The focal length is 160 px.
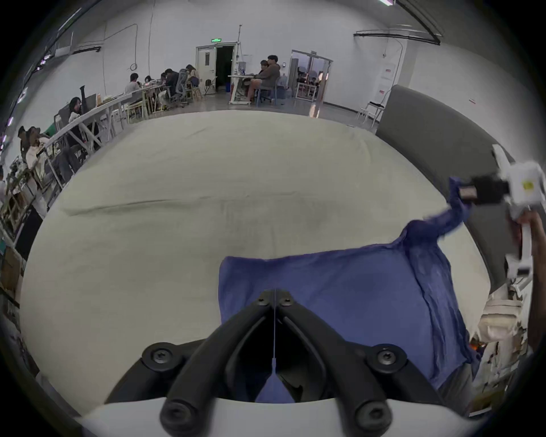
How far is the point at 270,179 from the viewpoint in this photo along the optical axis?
1.316 feet

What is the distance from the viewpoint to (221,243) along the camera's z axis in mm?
267

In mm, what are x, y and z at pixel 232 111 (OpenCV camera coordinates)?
(-269, -703, 891)

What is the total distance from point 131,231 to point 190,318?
0.218 meters

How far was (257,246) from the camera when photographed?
27.2 cm

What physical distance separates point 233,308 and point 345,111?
793.9 centimetres

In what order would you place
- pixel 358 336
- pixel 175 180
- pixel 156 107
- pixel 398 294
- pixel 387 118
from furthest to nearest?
pixel 156 107 → pixel 387 118 → pixel 175 180 → pixel 398 294 → pixel 358 336

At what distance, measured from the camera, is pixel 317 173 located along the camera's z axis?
45.6 centimetres

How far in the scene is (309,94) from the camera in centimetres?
541.9

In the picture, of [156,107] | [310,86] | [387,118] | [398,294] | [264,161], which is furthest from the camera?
[310,86]

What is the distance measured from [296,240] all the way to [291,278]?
0.243 ft

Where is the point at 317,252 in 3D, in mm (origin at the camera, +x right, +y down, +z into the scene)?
(78, 59, 273)

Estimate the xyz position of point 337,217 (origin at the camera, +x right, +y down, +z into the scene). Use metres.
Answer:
(0.145, -0.004, 0.344)

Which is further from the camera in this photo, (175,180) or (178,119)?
(178,119)

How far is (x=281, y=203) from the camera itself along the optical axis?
0.348 metres

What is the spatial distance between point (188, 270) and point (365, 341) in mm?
295

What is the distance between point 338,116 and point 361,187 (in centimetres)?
509.1

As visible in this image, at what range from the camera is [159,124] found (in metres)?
0.689

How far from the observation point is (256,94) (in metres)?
3.331

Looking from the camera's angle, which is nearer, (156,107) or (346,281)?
(346,281)

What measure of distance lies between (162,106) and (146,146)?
420.5cm

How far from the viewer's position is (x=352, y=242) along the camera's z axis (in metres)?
0.302
